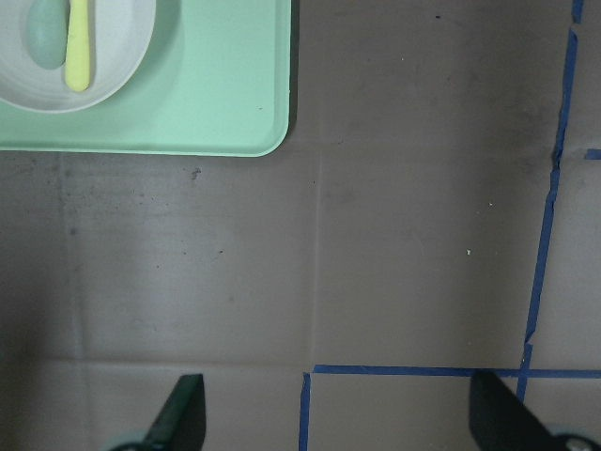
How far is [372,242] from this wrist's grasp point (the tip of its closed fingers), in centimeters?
28.6

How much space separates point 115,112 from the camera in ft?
1.335

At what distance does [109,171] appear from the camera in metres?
0.420

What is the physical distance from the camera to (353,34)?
39.6 centimetres

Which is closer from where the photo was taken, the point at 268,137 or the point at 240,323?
the point at 268,137

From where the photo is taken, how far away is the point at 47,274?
1.445 feet

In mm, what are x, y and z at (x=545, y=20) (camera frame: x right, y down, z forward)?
(221, -188, 394)

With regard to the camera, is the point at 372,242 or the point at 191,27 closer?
the point at 191,27

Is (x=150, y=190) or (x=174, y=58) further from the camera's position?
(x=150, y=190)

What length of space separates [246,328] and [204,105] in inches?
8.94

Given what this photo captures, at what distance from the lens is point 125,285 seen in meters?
0.444

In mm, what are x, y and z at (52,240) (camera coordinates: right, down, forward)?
(-249, 13, 433)

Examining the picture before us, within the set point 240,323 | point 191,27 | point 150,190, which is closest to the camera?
point 191,27

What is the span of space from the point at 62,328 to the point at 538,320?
0.498m

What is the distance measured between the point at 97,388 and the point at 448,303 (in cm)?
38.4

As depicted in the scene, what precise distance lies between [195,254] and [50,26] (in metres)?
0.244

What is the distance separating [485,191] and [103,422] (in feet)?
1.546

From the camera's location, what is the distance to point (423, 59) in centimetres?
40.1

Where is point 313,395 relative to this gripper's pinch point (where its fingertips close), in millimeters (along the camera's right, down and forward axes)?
(0, 125, 313)

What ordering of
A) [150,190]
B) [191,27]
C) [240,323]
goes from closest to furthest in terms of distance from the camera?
[191,27] → [150,190] → [240,323]

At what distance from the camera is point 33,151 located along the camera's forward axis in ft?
1.361

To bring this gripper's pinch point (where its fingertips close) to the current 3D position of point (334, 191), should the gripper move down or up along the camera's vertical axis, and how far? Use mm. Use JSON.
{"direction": "up", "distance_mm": 93}

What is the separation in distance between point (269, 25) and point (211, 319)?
0.292 meters

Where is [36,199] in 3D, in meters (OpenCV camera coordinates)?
(-0.259, -0.027, 0.424)

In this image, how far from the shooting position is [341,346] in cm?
46.2

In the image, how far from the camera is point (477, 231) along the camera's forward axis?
0.436 m

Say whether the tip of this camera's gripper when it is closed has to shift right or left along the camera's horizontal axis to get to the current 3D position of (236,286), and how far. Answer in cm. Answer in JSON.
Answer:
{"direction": "left", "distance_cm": 7.9}
